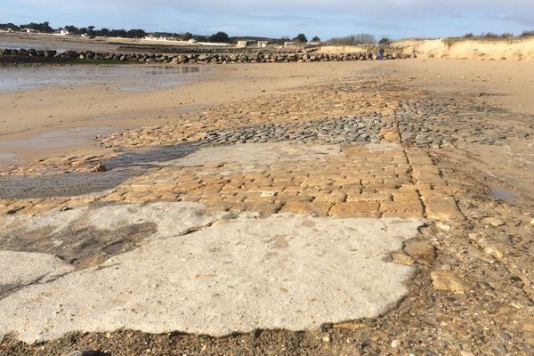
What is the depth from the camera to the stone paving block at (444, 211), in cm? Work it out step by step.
Opposite edges: (426, 216), (462, 214)
Physical span across the view ~ 33.2 cm
Apparent span = sqrt((462 - 426)**2 + (216 - 214)**2) = 36 px
Focal length ~ 530 px
Depth = focal length * physical span / apparent span = 530 * 33.2 / 36 = 488.8 cm
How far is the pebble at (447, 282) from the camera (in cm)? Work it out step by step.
Opposite edges: (432, 283), (468, 288)
Physical span across the view ~ 24.7 cm
Apparent span = sqrt((468 - 432)**2 + (288 - 283)**2) = 36 px
Depth = focal length * physical span / apparent span = 530 * 24.7 / 36 = 363.6 cm
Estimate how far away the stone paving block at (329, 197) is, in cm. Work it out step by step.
Opposite edges: (314, 196), (346, 196)
Physical span across the view ~ 32.5 cm
Apparent span = 346 - 314 = 32 px
Depth = focal length * physical span / apparent span = 530 * 32.5 / 32 = 538.3 cm
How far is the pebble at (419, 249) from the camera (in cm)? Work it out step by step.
Opposite edges: (403, 248), (435, 250)
Physical span across the view ~ 24.9 cm
Apparent span = sqrt((435 - 403)**2 + (250 - 248)**2) = 32 px
Depth = focal length * physical span / apparent span = 530 * 24.9 / 32 = 412.4 cm
